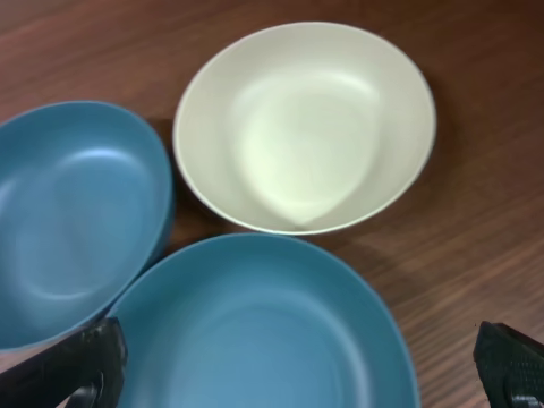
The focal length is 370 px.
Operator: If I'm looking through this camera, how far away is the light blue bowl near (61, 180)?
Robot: The picture puts the light blue bowl near (61, 180) at a depth of 331 mm.
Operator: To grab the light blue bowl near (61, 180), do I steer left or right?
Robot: Relative to the gripper, the light blue bowl near (61, 180) is on the left.
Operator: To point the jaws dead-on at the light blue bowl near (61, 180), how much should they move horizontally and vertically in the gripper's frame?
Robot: In the end effector's frame, pointing the fingers straight at the light blue bowl near (61, 180) calls for a shift of 226 mm left and 48 mm down.
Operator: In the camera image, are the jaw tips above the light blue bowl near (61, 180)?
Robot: No.
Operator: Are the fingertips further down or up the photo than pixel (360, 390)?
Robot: The fingertips are further up in the photo.
